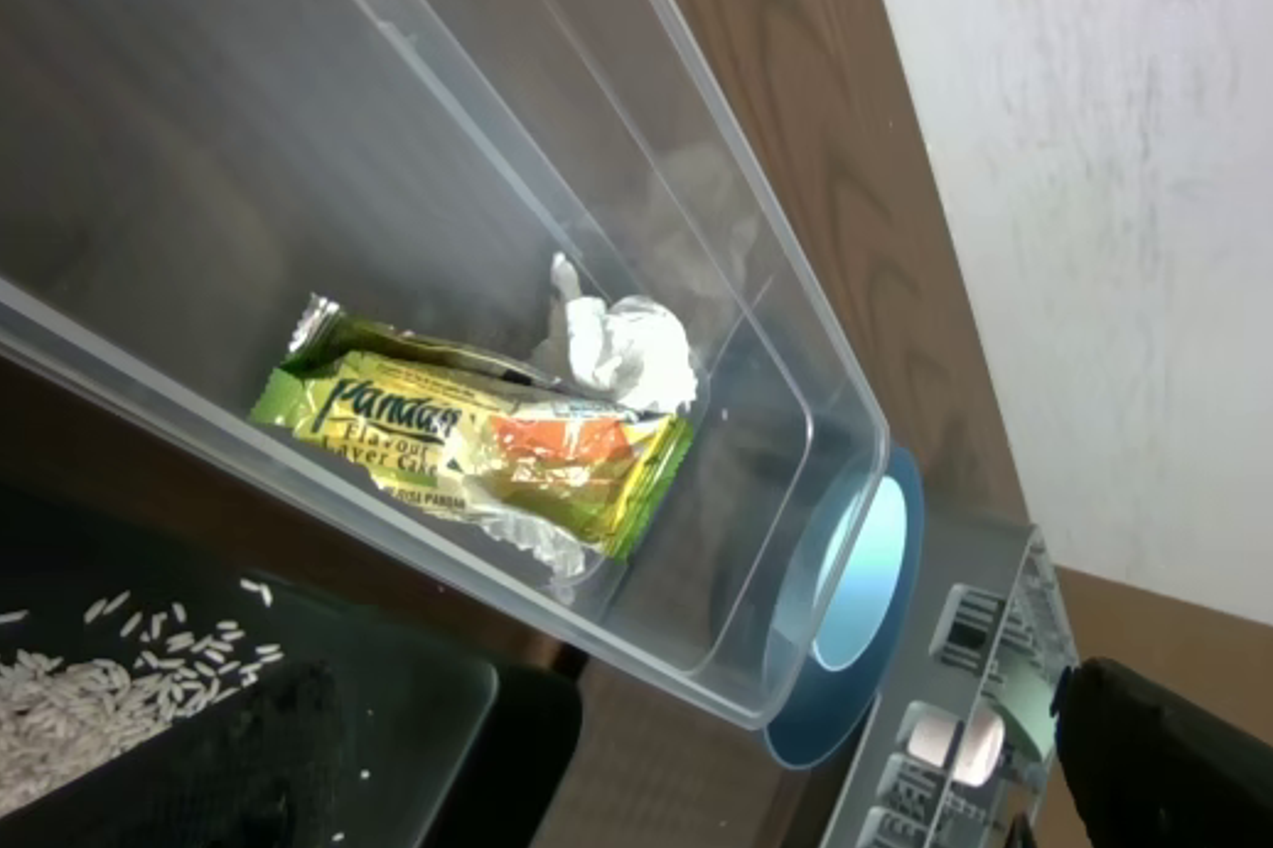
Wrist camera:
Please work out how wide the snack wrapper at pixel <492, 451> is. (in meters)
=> About 0.057m.
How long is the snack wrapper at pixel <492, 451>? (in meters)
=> About 0.128m.
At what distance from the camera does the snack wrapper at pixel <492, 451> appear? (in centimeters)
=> About 26.1cm.
